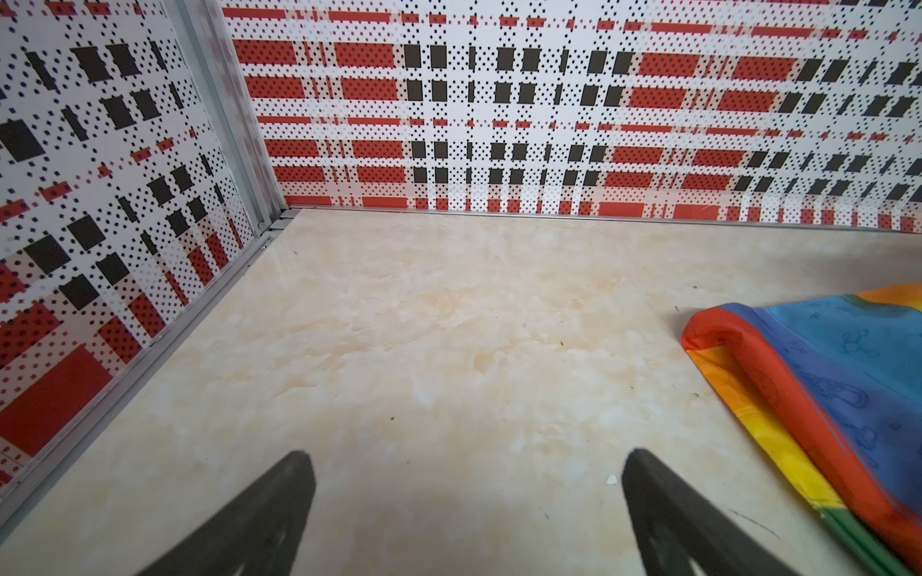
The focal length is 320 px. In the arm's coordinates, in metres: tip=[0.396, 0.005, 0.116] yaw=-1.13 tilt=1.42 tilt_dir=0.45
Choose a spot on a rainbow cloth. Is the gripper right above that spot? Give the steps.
Rainbow cloth: pixel (814, 368)
Where the gripper would land: below the image
Error right in the image ≈ 0.257 m
Error up in the image ≈ 0.111 m
Image right, in the arm's axes = (cos(yaw), sin(yaw)) = (cos(-1.13), sin(-1.13)) = (0.427, -0.904)
Image up, in the arm's axes = (-sin(yaw), cos(yaw)) = (0.904, 0.427)
Move = error right × image right + error up × image up = 0.257 × (0.427, -0.904) + 0.111 × (0.904, 0.427) = (0.210, -0.185) m
New position = tip + move = (0.396, 0.005) + (0.210, -0.185) = (0.606, -0.180) m
Distance to move = √(0.210² + (-0.185)²) = 0.280 m
Lined up (within 0.02 m)? 0.280 ≥ 0.02, so no
